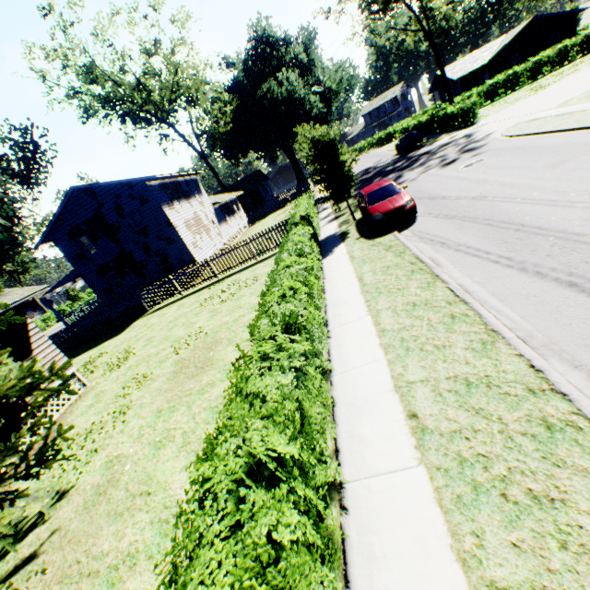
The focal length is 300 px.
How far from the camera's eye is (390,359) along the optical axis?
5.73m

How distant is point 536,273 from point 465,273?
143cm

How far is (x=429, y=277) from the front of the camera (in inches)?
301

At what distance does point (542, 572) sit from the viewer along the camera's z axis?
257 cm

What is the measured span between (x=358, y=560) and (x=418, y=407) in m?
2.12

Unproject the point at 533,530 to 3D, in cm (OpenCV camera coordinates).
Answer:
(228, 225, 282)

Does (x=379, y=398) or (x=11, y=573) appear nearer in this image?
(x=379, y=398)

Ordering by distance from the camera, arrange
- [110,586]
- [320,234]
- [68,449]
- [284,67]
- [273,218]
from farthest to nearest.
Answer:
[284,67] > [273,218] > [320,234] > [68,449] > [110,586]

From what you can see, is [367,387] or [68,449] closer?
[367,387]

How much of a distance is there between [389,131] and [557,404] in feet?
210

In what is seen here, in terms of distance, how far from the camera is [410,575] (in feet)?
9.68

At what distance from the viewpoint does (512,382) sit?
165 inches

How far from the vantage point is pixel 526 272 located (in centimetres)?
625

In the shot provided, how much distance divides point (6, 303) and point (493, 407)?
10331mm

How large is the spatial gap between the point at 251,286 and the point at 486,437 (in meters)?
12.6

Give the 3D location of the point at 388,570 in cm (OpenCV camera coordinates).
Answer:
(97, 286, 306)

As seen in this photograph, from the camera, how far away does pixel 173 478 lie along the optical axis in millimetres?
5785

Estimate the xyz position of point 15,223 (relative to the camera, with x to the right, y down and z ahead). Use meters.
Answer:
(-29.96, -7.65, 31.59)

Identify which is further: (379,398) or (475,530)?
(379,398)

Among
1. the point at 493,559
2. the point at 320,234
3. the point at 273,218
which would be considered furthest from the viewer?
the point at 273,218

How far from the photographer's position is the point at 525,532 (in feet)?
9.31

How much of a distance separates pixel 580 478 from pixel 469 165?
664 inches

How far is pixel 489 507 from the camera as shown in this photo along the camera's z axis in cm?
312
